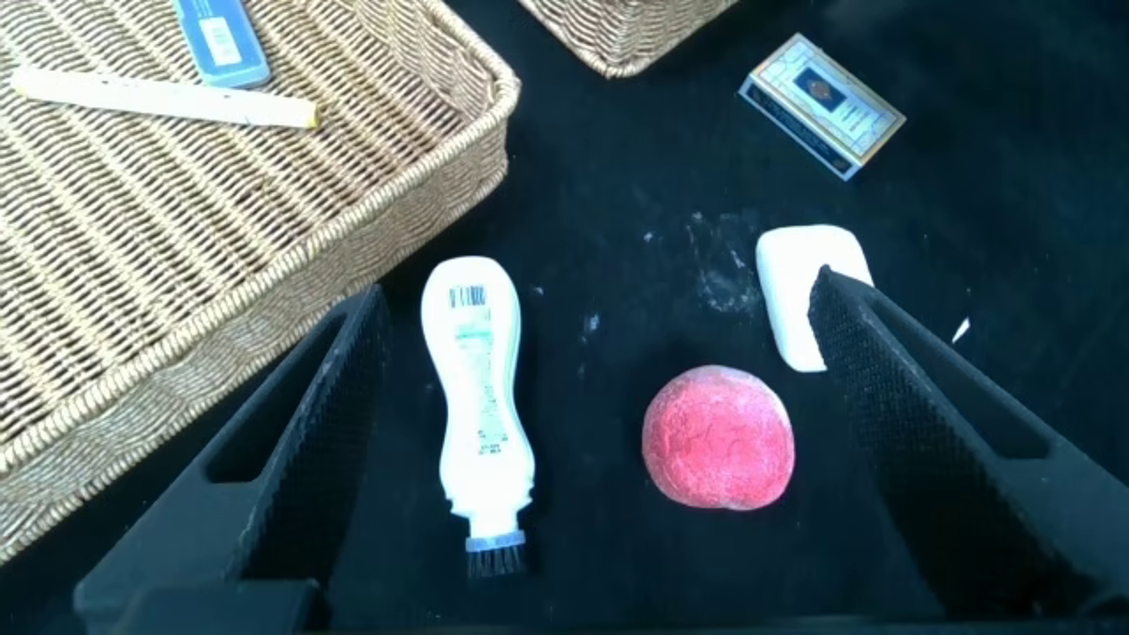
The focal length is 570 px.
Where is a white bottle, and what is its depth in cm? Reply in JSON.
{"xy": [471, 311], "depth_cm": 27.3}
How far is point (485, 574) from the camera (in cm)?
24.4
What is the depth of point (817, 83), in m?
0.39
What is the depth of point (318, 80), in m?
0.34
